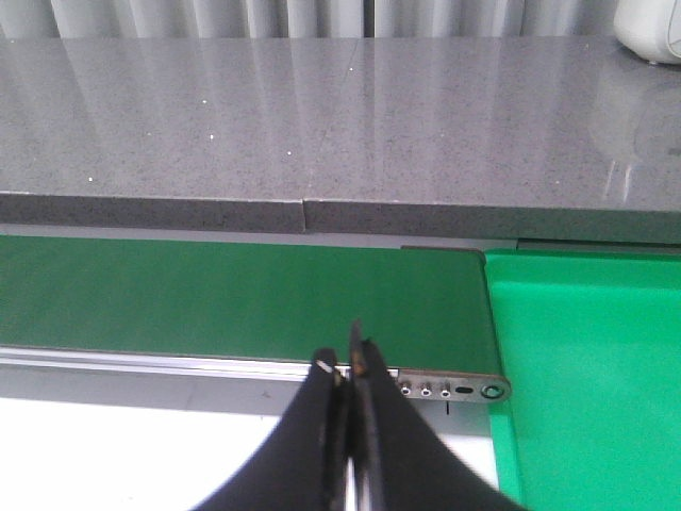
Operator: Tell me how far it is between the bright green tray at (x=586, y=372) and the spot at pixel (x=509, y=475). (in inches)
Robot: roughly 6.0 inches
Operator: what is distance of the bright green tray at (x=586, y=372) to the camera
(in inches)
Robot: 18.4 inches or so.
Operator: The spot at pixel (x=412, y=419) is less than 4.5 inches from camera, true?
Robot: Yes.
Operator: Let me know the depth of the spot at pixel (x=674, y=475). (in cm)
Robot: Roughly 38.8 centimetres from the viewpoint.
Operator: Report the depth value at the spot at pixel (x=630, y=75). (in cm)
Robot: 81.9 centimetres, roughly.
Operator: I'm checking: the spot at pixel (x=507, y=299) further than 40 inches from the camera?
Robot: No.
